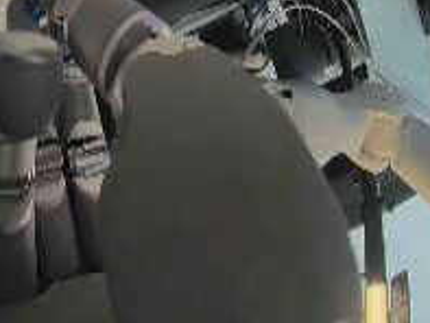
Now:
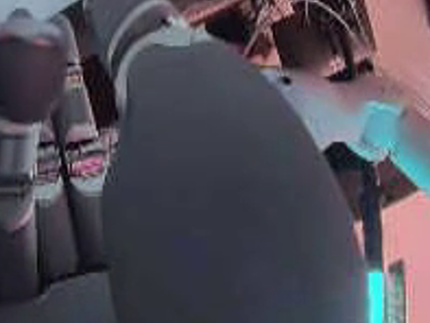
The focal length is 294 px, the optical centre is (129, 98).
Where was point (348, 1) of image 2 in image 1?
[345, 6]
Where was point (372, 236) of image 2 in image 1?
[373, 249]
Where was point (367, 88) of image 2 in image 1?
[366, 95]
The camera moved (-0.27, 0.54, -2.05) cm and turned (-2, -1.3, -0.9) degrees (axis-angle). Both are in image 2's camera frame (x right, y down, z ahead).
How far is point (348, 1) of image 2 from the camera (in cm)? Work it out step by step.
Match in image 1: (345, 6)
Lens distortion: too large to triangulate
Depth by eye: about 52.0 cm
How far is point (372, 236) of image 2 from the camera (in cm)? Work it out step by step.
Match in image 1: (373, 249)
Lens distortion: too large to triangulate
Depth by eye: about 50.3 cm
